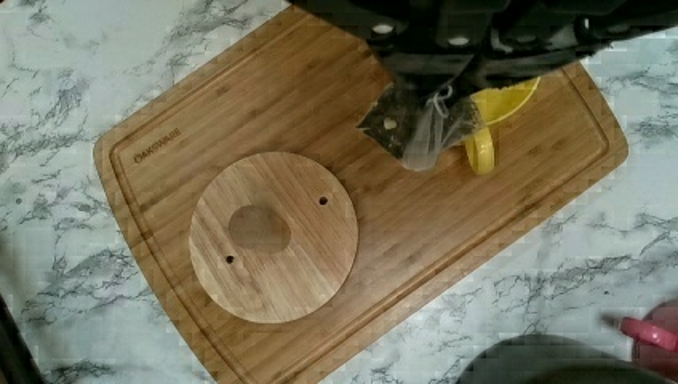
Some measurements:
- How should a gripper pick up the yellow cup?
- Take hold of its handle or rim gently and keep it upright while lifting.
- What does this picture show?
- It shows a wooden cutting board on a marble-patterned surface, with a round wooden disc and a yellow cup on it and a black gripper reaching in from above.
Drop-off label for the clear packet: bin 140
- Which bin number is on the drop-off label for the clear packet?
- The label says bin 140.
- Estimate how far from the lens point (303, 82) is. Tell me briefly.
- 457 millimeters from the camera.
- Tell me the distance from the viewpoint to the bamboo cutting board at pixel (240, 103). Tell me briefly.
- Somewhere near 459 millimeters.
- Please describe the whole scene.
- A rectangular wooden board with a groove around its edge lies at an angle on a white and grey marble-patterned surface, and a round wooden disc with two small holes rests on it. A black gripper comes in from the top near a clear plastic packet and a partly hidden yellow cup. Part of a pink object and a dark rounded shape can be seen at the lower right.
